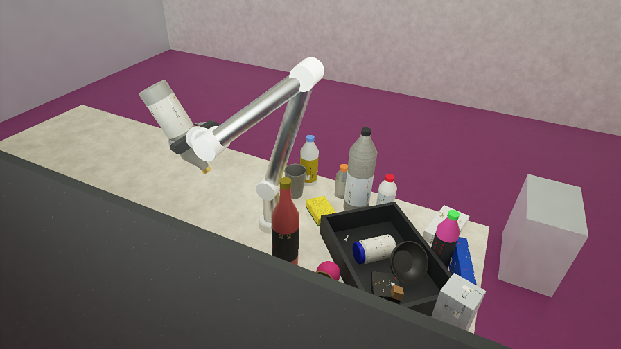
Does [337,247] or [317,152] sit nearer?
[337,247]

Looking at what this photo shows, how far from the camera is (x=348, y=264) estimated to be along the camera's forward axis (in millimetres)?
1087

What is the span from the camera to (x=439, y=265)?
1.100 m

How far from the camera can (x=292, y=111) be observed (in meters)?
1.010

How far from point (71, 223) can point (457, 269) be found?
3.120 ft

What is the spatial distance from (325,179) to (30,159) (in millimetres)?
1161

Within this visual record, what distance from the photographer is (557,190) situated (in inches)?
85.58

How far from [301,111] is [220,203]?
0.543 meters

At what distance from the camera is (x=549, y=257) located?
2030 millimetres

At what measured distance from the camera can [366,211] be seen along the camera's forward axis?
128.2cm

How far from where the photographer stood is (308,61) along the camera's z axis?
0.950 metres

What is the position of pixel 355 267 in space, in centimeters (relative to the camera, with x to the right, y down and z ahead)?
(13.3, 27.4, 117.2)

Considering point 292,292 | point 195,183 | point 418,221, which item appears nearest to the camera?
point 292,292

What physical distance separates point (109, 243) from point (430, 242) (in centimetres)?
91.6

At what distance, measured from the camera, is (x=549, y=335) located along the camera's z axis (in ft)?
6.436

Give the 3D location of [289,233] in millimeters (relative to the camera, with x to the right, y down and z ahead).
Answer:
(-56, 156, 1064)

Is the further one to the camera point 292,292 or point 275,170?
point 275,170
